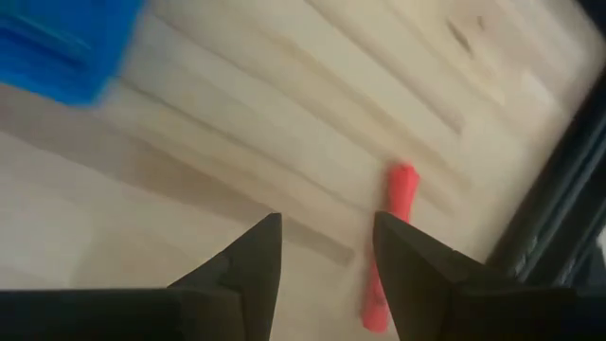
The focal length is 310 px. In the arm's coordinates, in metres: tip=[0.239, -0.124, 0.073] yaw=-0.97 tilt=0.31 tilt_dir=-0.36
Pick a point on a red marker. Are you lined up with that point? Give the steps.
Red marker: at (401, 194)
Spot straight below the gripper: (280, 176)
Error right in the picture ~ 0.081 m
Error up in the picture ~ -0.014 m
Picture right, in the arm's axes = (cos(yaw), sin(yaw)) = (cos(-0.97), sin(-0.97)) = (0.565, -0.825)
Picture up, in the arm's axes = (-sin(yaw), cos(yaw)) = (0.825, 0.565)
Move = error right * picture right + error up * picture up = 0.081 * (0.565, -0.825) + (-0.014) * (0.825, 0.565) = (0.034, -0.075) m
Target = tip + move = (0.239, -0.124) + (0.034, -0.075) = (0.273, -0.199) m
Length of the move = sqrt(0.034**2 + (-0.075)**2) = 0.082 m
Lined up (within 0.02 m)? 0.082 >= 0.02, so no
